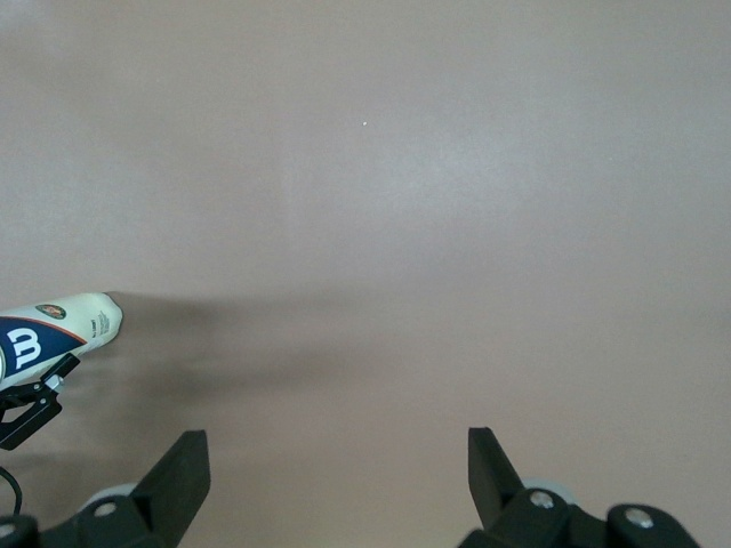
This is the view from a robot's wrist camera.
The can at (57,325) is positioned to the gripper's left.
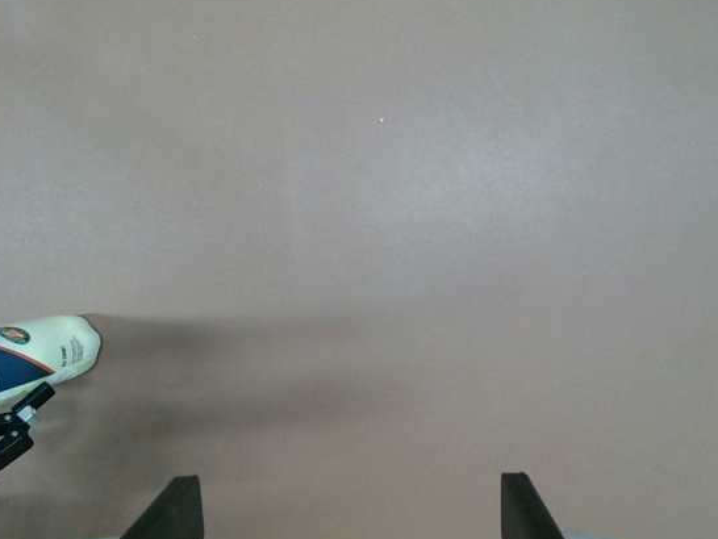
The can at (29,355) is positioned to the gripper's left.
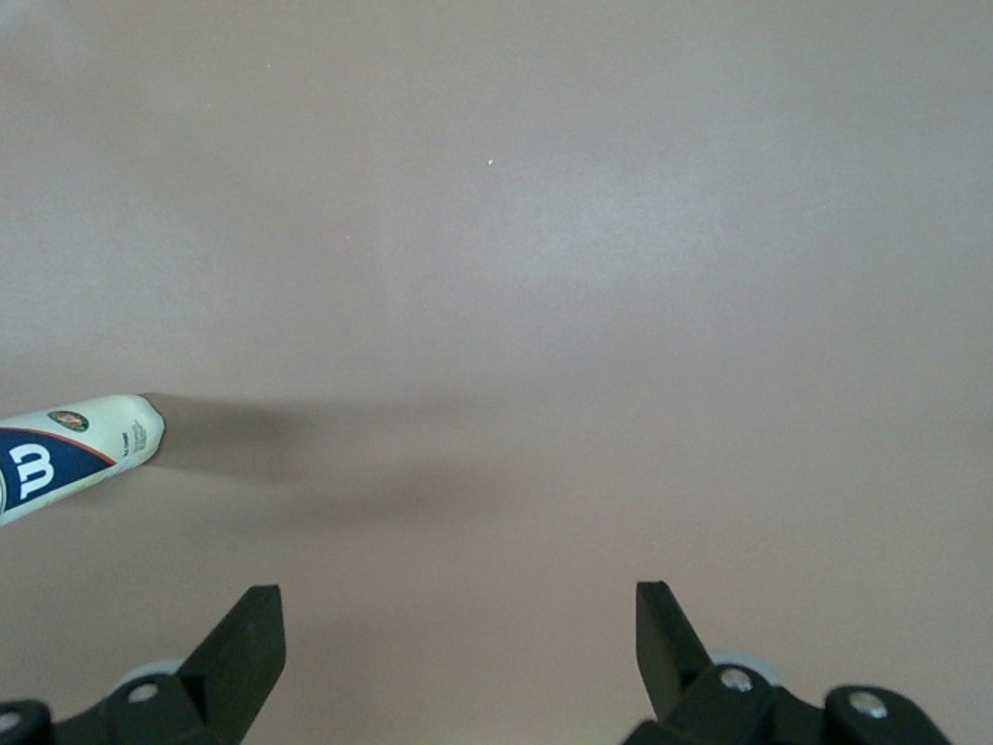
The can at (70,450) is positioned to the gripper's left.
